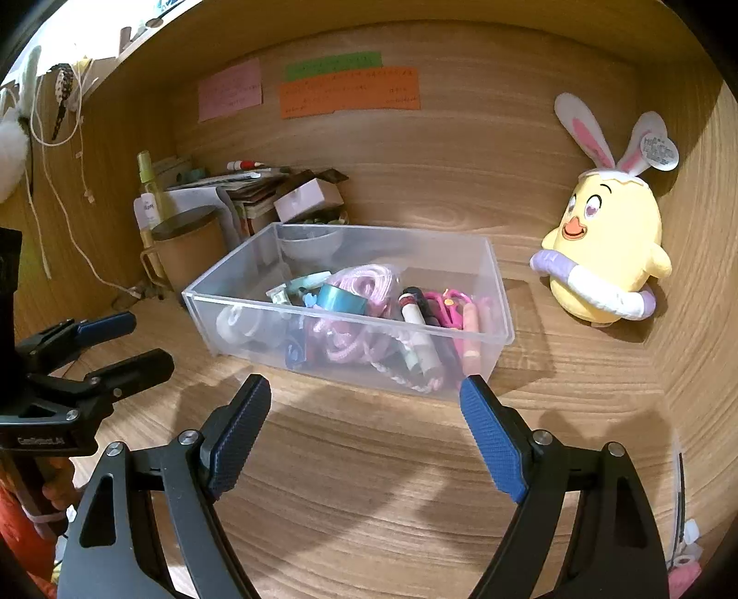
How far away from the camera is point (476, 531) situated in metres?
0.120

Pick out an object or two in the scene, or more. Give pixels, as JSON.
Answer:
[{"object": "white cable", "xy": [68, 221]}]

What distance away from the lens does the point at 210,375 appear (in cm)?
23.7

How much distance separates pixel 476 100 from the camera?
269 millimetres

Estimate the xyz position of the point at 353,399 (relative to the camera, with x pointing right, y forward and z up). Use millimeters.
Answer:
(-8, 215, -73)

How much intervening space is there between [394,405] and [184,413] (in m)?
0.180

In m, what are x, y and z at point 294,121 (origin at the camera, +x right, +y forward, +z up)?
(-0.105, 0.351, 0.276)

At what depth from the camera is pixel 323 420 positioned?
0.199 meters

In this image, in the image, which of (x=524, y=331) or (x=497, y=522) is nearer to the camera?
(x=497, y=522)

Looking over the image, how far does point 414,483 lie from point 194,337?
0.888 ft

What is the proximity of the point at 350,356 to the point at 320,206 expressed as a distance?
0.231m

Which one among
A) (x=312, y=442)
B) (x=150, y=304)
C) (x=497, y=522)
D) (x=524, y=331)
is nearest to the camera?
(x=497, y=522)

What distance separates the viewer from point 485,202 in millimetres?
346

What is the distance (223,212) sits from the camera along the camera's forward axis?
31.6 cm

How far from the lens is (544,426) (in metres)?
0.172

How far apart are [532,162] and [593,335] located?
0.753ft

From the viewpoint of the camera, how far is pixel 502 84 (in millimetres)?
243

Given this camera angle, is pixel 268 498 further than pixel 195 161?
No
